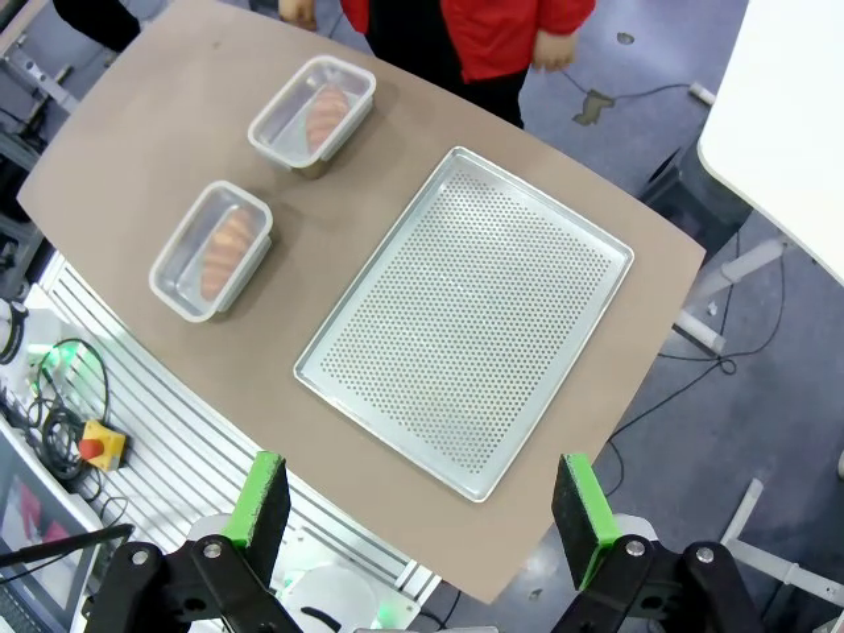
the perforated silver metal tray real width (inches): 12.1
